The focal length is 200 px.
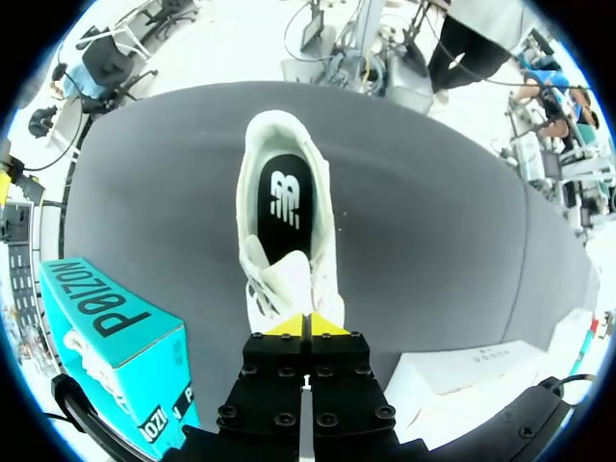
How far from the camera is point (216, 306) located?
248mm

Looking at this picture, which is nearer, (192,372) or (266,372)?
(266,372)

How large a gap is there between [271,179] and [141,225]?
248 millimetres

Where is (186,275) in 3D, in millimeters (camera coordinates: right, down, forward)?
(-176, 56, 250)

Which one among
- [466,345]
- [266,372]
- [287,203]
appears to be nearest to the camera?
[266,372]

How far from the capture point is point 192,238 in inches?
9.83

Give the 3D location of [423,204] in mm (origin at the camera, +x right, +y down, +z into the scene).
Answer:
(154, -44, 242)

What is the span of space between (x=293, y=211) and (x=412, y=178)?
0.169m

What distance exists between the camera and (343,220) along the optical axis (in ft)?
0.803

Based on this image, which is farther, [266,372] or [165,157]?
[165,157]

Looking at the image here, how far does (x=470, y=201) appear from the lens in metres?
0.240

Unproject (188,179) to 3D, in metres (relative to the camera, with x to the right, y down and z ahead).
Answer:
(-0.178, -0.084, 0.251)

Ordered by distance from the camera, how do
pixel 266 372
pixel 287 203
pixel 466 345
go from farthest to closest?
pixel 466 345, pixel 287 203, pixel 266 372

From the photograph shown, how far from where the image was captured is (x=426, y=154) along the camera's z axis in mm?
243

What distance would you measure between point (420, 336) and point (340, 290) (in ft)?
0.480

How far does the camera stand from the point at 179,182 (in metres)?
0.252

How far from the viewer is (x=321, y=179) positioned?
0.533ft

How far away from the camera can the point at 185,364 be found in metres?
0.237

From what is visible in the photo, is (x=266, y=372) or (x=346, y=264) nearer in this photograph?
(x=266, y=372)

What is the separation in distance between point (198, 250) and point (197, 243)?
11 mm

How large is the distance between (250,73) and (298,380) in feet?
5.092

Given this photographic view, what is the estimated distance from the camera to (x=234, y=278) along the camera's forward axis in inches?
9.73

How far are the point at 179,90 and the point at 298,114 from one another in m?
0.263
